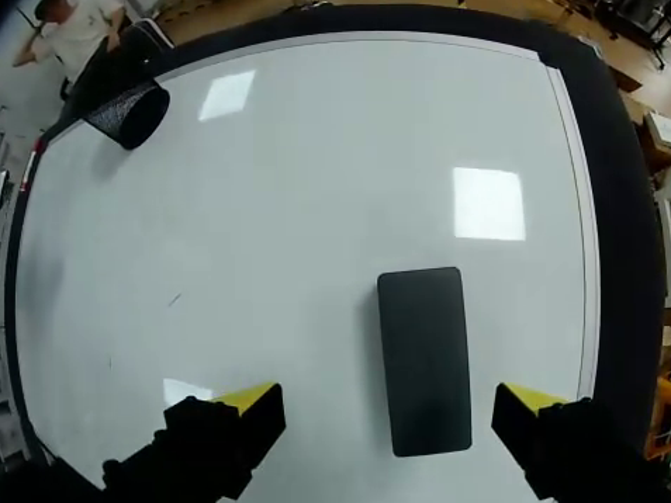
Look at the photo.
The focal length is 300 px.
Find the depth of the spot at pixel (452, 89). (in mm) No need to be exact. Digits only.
214

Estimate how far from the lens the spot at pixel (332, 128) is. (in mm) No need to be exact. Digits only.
224

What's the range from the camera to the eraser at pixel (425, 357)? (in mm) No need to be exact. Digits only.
143

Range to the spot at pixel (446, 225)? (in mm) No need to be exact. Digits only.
194

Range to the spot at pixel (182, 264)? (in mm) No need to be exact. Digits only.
227

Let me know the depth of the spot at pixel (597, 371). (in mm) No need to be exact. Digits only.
150

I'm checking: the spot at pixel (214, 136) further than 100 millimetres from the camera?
Yes.

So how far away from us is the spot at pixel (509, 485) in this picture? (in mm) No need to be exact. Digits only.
146

